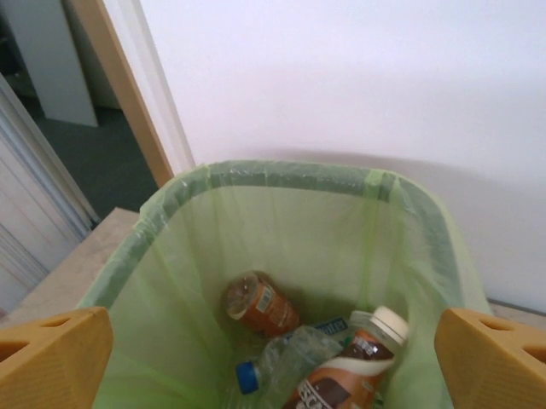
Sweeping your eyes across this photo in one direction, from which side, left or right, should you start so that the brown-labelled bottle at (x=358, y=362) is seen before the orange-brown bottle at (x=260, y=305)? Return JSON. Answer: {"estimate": "right"}
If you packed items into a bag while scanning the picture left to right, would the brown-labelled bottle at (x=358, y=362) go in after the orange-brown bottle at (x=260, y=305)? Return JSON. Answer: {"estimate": "yes"}
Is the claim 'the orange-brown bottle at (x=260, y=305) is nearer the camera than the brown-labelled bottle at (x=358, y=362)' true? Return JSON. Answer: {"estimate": "no"}
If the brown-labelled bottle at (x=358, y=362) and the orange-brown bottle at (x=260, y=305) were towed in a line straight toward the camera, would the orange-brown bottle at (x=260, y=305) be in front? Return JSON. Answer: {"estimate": "no"}
